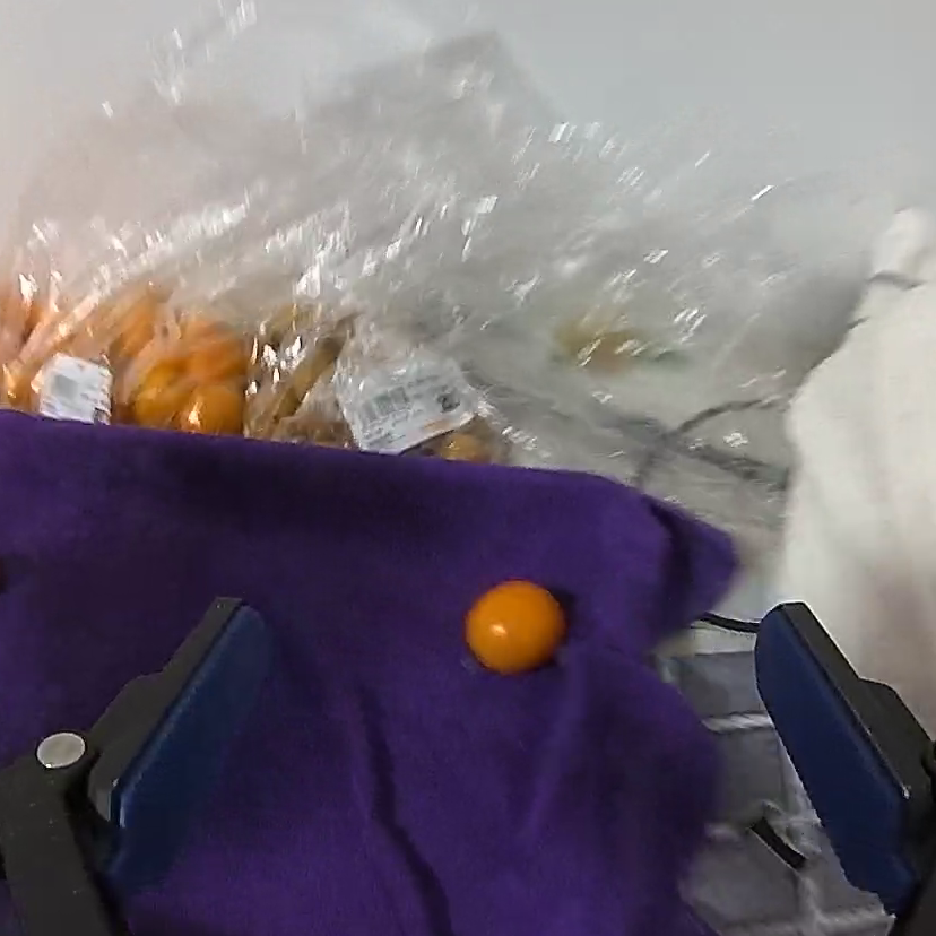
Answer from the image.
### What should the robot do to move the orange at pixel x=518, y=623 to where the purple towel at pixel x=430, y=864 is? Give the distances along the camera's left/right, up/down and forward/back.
Left 28 millimetres; down 71 millimetres; back 42 millimetres

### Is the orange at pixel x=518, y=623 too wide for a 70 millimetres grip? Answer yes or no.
No

